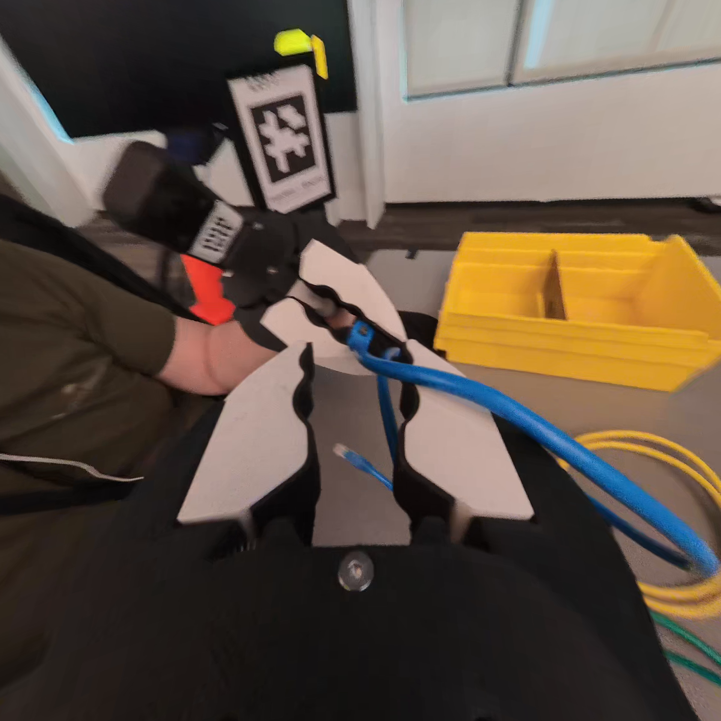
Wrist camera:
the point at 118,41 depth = 47.6 inches.
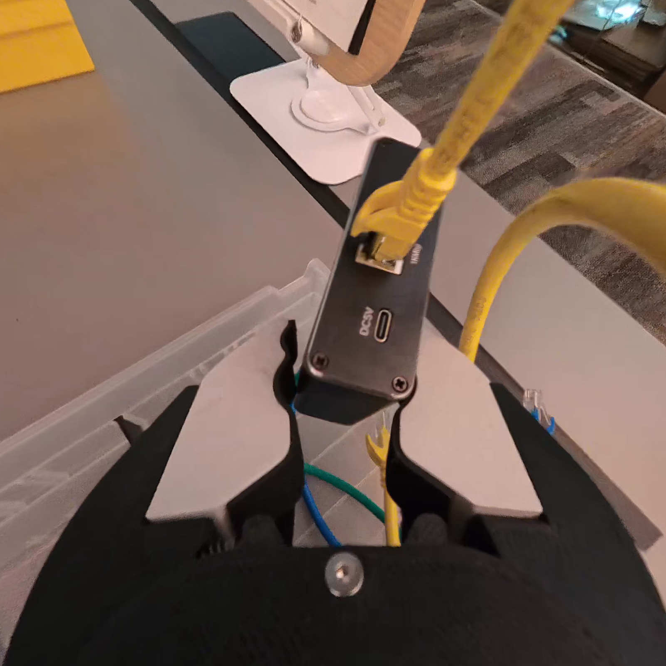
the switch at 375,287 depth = 3.6 inches.
